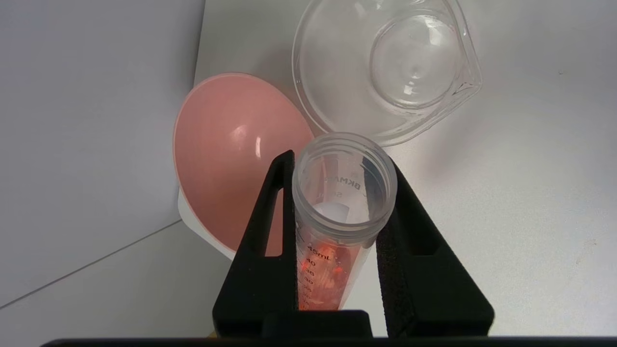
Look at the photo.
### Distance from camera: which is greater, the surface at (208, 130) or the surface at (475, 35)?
the surface at (208, 130)

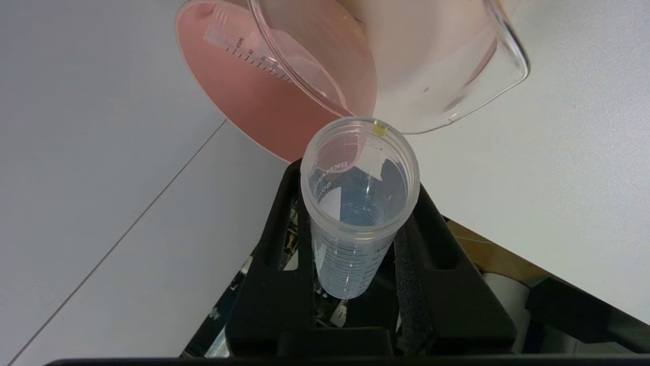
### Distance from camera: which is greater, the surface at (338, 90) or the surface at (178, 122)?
the surface at (178, 122)

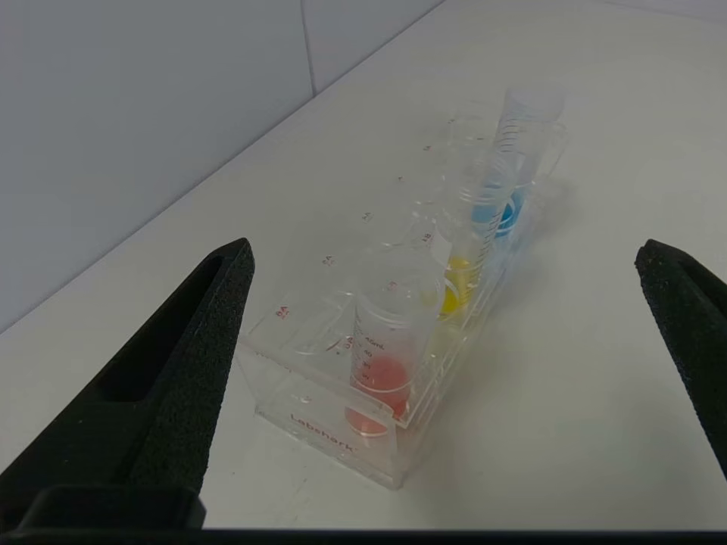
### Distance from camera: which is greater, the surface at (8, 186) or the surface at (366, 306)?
the surface at (8, 186)

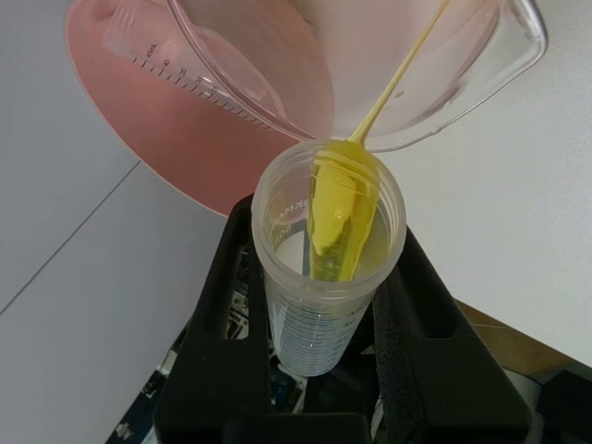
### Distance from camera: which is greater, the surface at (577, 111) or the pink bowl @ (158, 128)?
the pink bowl @ (158, 128)

